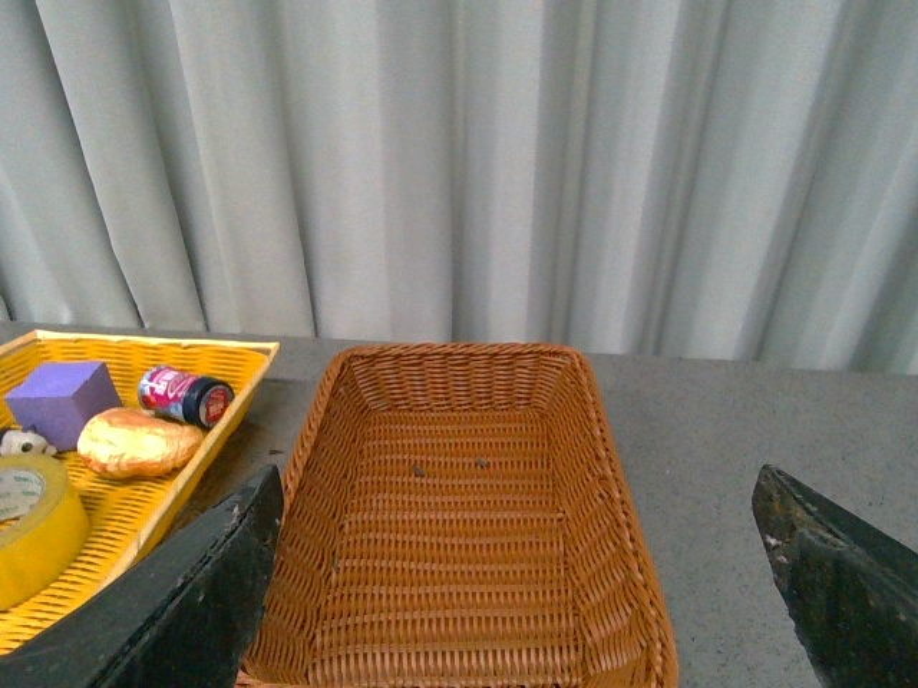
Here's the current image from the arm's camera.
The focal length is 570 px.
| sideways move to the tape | 0.298 m left. |
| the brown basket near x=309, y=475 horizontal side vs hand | Left. |
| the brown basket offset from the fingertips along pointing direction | 0.240 m. |
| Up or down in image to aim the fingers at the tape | Down. |
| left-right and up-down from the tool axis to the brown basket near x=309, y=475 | 0.119 m left / 0.218 m down. |
